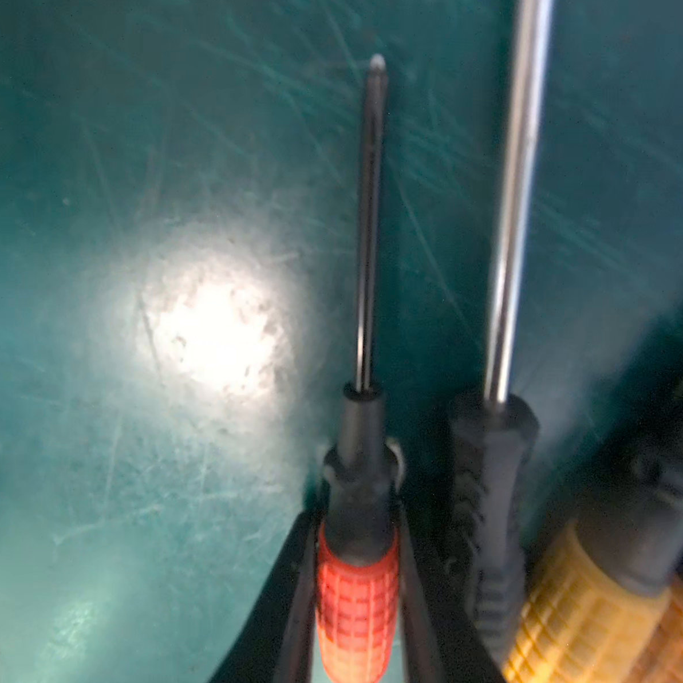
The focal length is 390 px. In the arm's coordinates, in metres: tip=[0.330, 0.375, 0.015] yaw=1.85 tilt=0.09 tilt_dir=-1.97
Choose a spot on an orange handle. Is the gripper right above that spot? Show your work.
Orange handle: pixel (358, 592)
Spot straight below the gripper: (362, 553)
Offset right in the picture ≈ 0.000 m
Offset up in the picture ≈ 0.007 m (measured in the arm's xy plane; from this camera angle, the point appears below the landing spot)
Picture right, in the arm's axes = (cos(yaw), sin(yaw)) = (cos(1.85), sin(1.85)) = (-0.276, 0.961)
Picture up, in the arm's axes = (-sin(yaw), cos(yaw)) = (-0.961, -0.276)
Move = offset right × picture right + offset up × picture up = 0.000 × (-0.276, 0.961) + 0.007 × (-0.961, -0.276) = (-0.007, -0.002) m
New position = tip + move = (0.330, 0.375) + (-0.007, -0.002) = (0.323, 0.373) m
Distance to move = √((-0.007)² + (-0.002)²) = 0.007 m
Lined up (within 0.02 m)? 0.007 < 0.02, so yes
